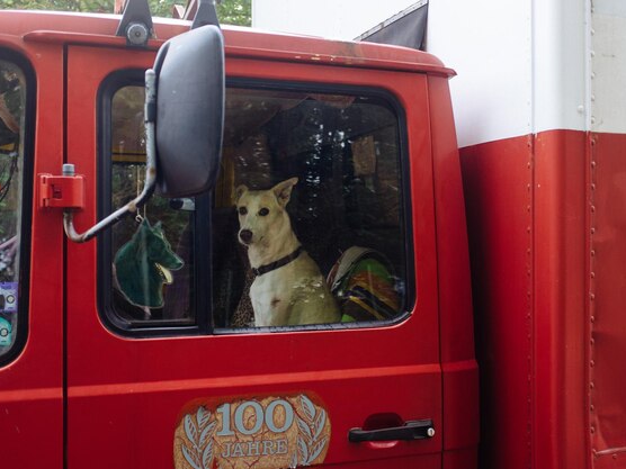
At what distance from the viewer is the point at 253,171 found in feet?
7.50

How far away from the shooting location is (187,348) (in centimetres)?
202

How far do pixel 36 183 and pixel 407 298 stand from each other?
1207mm

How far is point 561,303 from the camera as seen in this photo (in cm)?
217

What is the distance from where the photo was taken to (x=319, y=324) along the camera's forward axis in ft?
7.38

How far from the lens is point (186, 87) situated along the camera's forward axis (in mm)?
1659

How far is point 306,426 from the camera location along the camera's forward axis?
6.98 ft

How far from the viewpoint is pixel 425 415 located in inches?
90.1

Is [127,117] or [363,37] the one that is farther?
[363,37]

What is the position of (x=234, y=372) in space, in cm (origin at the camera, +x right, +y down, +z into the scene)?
(-23, 40, 206)

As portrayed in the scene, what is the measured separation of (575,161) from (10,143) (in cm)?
167

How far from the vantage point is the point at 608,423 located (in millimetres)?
2232

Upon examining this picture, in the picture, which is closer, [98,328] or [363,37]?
[98,328]

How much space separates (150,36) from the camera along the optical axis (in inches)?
79.9

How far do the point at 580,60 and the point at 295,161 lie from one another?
3.10 ft

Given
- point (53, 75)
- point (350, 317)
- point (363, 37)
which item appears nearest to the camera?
point (53, 75)

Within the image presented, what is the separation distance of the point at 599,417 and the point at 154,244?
1.47 meters

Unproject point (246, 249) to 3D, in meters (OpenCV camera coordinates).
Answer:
(-0.22, 0.05, 2.28)

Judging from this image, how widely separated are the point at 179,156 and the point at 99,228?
0.94 ft

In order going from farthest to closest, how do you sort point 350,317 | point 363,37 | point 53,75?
point 363,37
point 350,317
point 53,75

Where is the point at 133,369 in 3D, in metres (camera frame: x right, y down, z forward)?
(-0.50, 0.38, 1.97)

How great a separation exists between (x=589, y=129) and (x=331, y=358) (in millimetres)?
1067

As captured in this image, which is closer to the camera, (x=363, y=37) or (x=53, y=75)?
(x=53, y=75)
